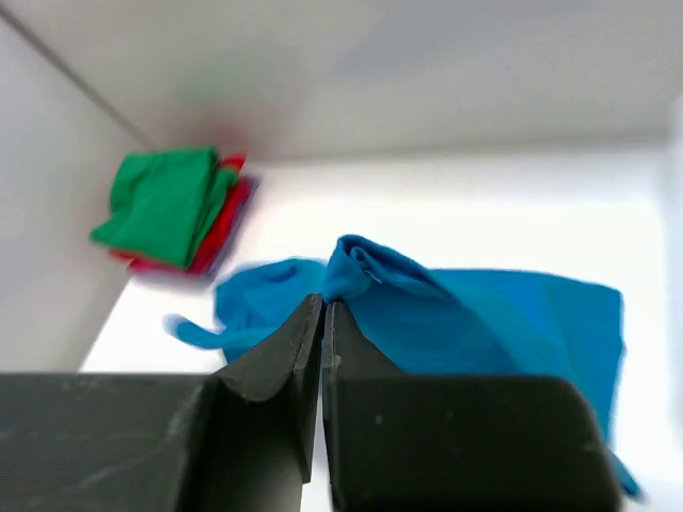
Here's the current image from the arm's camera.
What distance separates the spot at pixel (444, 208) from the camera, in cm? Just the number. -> 62.9
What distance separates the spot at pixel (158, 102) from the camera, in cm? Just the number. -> 70.4
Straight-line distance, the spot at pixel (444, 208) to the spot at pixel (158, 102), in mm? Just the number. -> 508
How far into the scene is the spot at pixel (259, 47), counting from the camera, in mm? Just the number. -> 553
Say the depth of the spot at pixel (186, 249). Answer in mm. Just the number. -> 670
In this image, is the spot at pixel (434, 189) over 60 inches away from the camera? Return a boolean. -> false
